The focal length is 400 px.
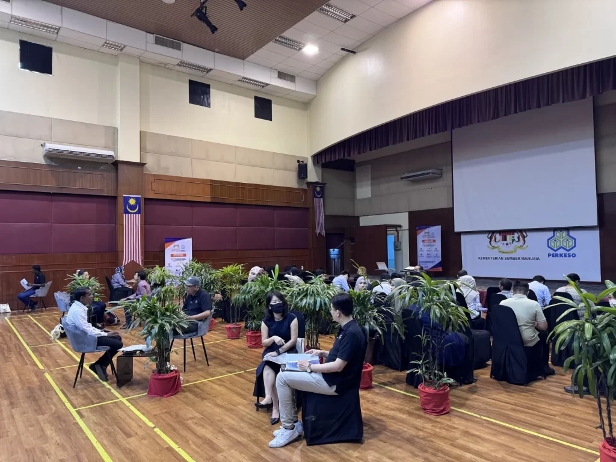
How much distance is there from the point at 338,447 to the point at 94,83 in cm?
1095

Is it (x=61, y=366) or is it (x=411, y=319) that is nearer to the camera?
(x=411, y=319)

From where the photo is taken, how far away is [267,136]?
1361 centimetres

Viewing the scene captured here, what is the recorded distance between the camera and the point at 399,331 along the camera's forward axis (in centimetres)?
395

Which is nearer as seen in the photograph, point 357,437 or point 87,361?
point 357,437

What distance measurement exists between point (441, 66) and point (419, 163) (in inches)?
182

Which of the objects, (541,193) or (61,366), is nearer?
(61,366)

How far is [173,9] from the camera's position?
31.3 ft

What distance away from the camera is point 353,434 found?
291cm

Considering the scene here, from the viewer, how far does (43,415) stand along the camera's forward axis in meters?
3.46

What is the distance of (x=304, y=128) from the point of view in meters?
14.5

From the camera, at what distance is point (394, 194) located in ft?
46.9

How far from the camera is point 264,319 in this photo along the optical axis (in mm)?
3641

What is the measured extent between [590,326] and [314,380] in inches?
66.8

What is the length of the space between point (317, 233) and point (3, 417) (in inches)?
459

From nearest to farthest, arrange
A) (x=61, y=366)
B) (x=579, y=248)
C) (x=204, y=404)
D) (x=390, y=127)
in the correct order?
(x=204, y=404) < (x=61, y=366) < (x=579, y=248) < (x=390, y=127)

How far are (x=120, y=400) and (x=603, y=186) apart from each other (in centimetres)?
1014

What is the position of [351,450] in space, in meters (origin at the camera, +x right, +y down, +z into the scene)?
(0.31, 1.54, 2.81)

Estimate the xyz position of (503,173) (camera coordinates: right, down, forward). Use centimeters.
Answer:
(502, -147, 1027)

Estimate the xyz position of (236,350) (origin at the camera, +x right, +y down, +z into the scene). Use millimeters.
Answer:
(-999, 1674, 5621)

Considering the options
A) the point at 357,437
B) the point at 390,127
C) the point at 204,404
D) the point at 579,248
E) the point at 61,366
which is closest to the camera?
the point at 357,437

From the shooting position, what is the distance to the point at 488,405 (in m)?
3.57

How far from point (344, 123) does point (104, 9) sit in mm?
6868
